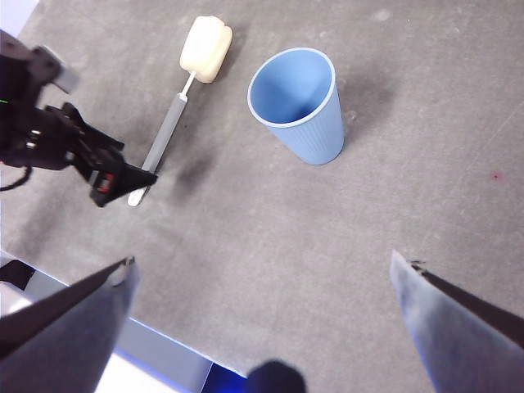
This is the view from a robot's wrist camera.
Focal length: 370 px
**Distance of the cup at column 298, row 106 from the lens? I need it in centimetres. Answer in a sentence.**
Along the camera's viewing axis, the cup at column 298, row 106 is 40.8 cm out.

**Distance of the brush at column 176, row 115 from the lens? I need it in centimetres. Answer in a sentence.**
Along the camera's viewing axis, the brush at column 176, row 115 is 50.4 cm out.

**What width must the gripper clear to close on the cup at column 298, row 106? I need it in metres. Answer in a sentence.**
A gripper closing on the cup at column 298, row 106 needs an opening of about 0.078 m.

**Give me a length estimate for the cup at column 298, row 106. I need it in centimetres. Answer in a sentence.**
The physical length of the cup at column 298, row 106 comes to roughly 11.4 cm.

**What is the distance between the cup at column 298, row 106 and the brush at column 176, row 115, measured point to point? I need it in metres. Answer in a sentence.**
A string stretched from the cup at column 298, row 106 to the brush at column 176, row 115 would measure 0.186 m.

